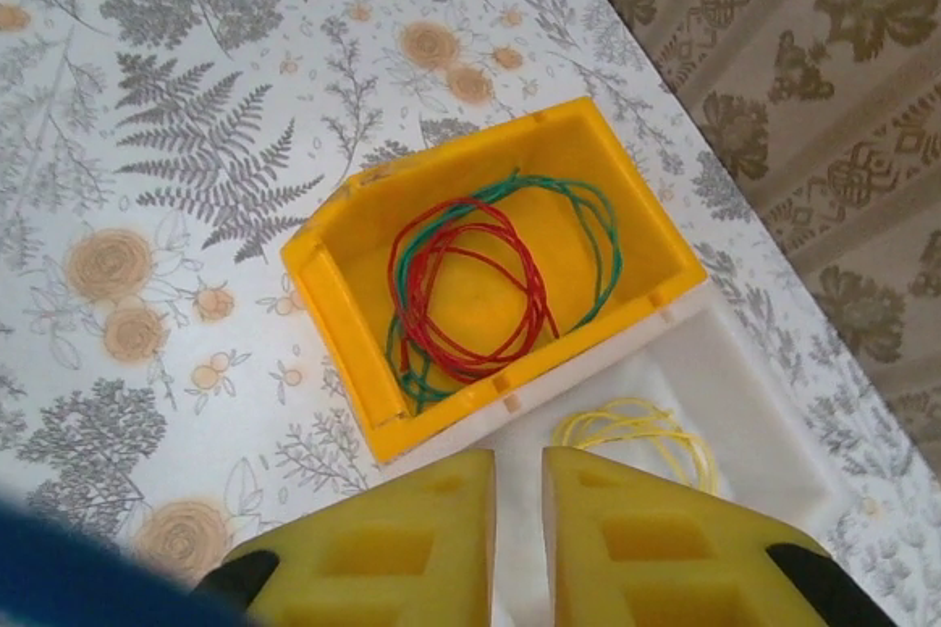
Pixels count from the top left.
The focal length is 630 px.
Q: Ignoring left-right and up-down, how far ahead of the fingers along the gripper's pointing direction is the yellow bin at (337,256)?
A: around 233 millimeters
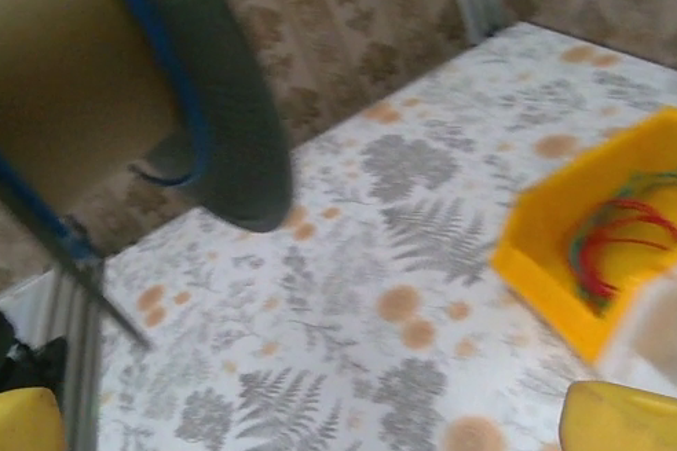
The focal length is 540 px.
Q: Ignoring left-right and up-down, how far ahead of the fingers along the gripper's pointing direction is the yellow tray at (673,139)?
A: around 321 millimeters
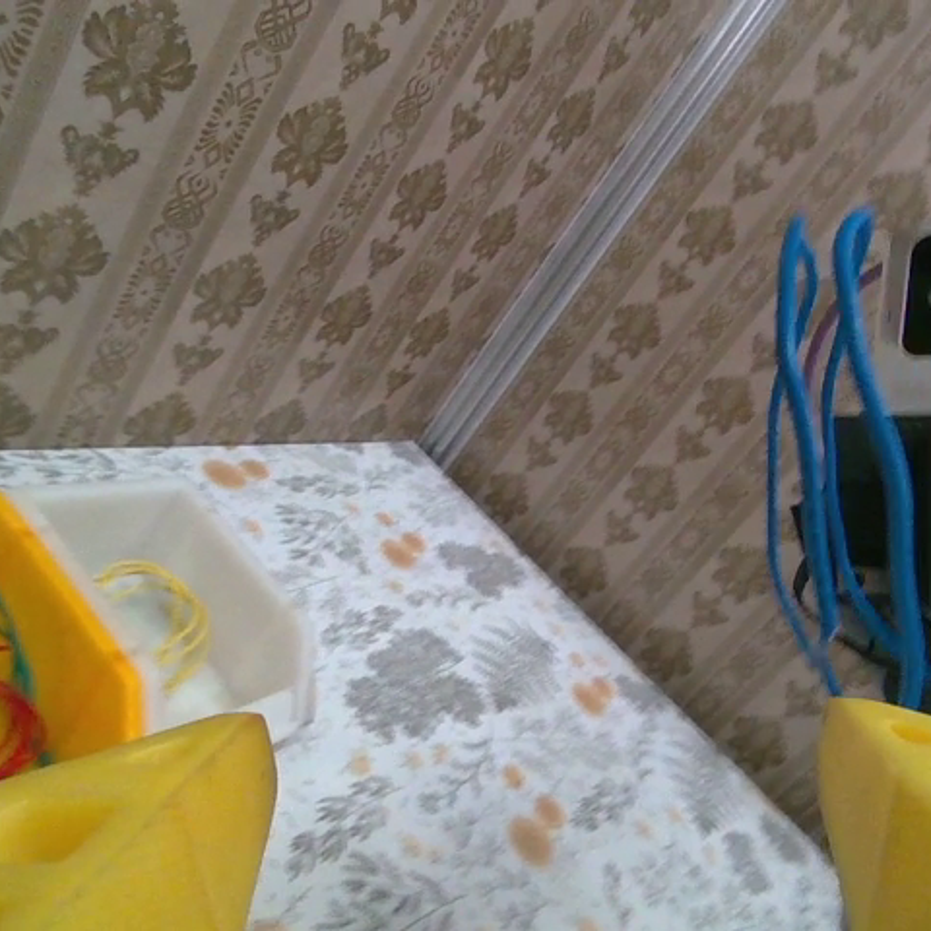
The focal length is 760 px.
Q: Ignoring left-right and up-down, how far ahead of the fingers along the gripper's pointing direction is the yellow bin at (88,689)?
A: around 214 millimeters
